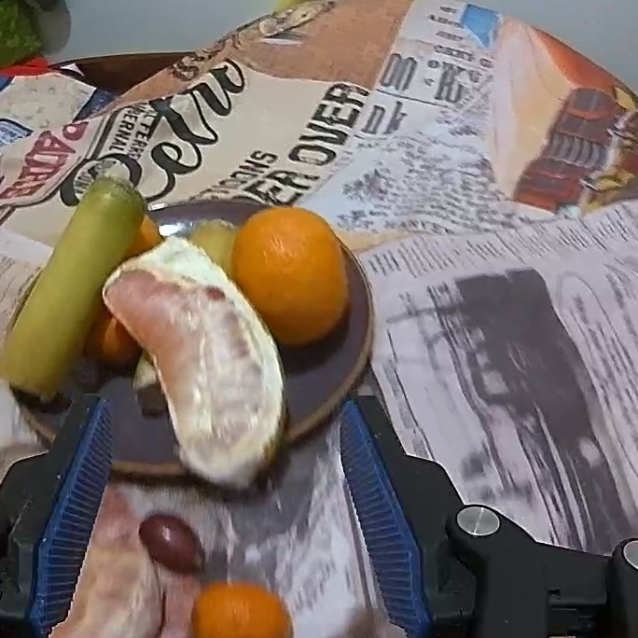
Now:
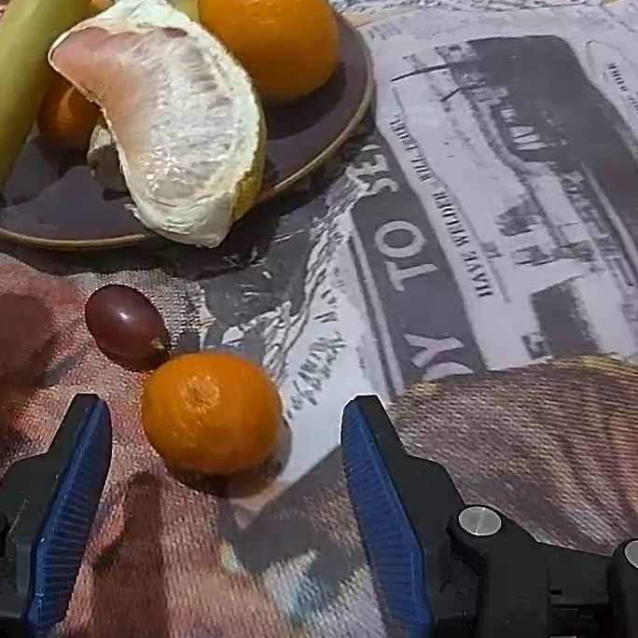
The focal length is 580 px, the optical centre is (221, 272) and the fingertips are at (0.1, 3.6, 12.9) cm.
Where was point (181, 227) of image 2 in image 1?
[218, 474]
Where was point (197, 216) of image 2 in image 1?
[230, 468]
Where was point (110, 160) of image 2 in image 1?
[155, 396]
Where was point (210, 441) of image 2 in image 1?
out of view
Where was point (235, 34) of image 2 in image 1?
[265, 299]
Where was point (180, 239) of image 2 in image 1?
[216, 483]
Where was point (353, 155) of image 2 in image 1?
[351, 397]
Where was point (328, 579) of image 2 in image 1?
out of view
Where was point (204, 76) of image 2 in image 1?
[239, 341]
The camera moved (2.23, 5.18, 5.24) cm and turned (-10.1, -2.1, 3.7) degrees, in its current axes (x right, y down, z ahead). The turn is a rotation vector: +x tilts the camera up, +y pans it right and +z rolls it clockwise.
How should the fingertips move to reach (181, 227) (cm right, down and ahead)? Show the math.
Match in image 1: (218, 474)
Lens distortion: too large to triangulate
Estimated depth ≈ 16.8 cm
Right of the camera = (x - centre x) · depth / focal length = (181 - 221) · 16.8 / 580 = -1.2 cm
Down from the camera = (y - centre y) · depth / focal length = (227 - 272) · 16.8 / 580 = -1.3 cm
Offset = (right, down, depth) - fingertips = (-1.2, -1.3, 16.8) - (0.1, 3.6, 12.9) = (-1.3, -4.9, 3.9) cm
Between the fingers? no
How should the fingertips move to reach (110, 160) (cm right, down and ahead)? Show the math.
Match in image 1: (155, 396)
Lens distortion: small
Without the rotation = (155, 396) rotated by (10.1, 2.1, -3.7) degrees = (182, 295)
Parallax in y = 295 - 160 = 135 px
Pixels from centre = 295 - 272 = 23 px
Depth = (focal length · move down - pixels from centre · move ahead) / parallax = (580 · 5.18 - 23 · 5.24) / 135 = (3004.4 - 120.52) / 135 = 2883.88 / 135 = 21.4 cm
Right of the camera ≈ -4.2 cm
Down from the camera ≈ -4.2 cm
Offset = (right, down, depth) - fingertips = (-4.2, -4.2, 21.4) - (0.1, 3.6, 12.9) = (-4.3, -7.8, 8.5) cm
Between the fingers? no
